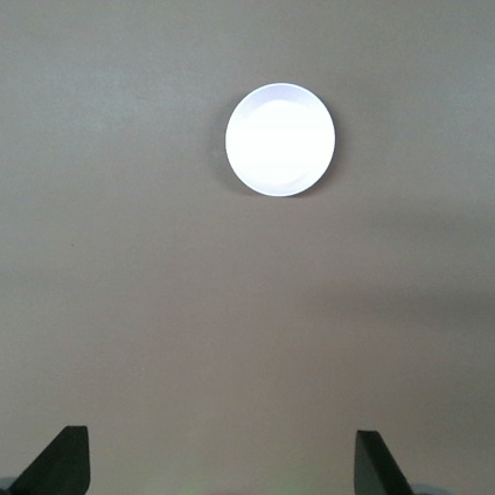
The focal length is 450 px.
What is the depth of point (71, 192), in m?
0.579
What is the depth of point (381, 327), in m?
0.591
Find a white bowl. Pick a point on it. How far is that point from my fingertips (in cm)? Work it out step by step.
Where the fingertips would meet: at (222, 456), depth ≈ 16.4 cm
White bowl: at (279, 140), depth ≈ 53.3 cm
Ahead = object depth - fingertip depth = 53.3 - 16.4 = 36.9 cm
Right of the fingertips ≈ 4.4 cm
Down from the fingertips ≈ -23.3 cm
Straight-line distance = √(ahead² + right² + down²) = √(36.9² + 4.4² + (-23.3)²) = 43.9 cm
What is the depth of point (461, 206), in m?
0.539
